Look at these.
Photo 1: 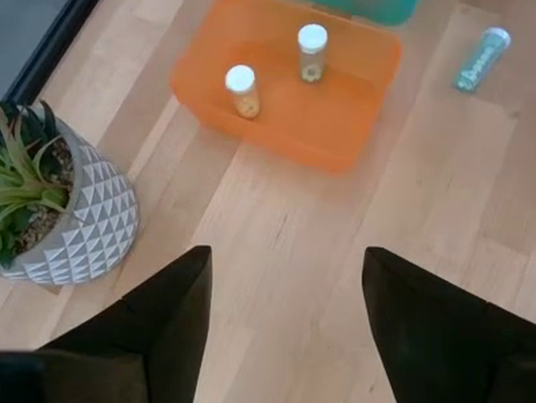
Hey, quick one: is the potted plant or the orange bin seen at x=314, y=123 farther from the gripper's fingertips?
orange bin
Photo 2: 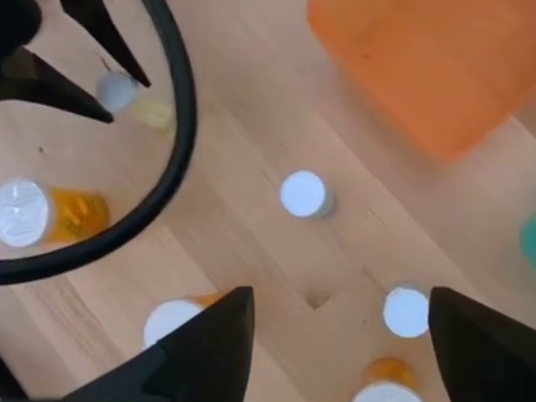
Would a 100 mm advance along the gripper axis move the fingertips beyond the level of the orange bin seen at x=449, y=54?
No
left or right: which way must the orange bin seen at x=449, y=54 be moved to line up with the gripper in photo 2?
left
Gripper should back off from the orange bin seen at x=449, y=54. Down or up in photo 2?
down
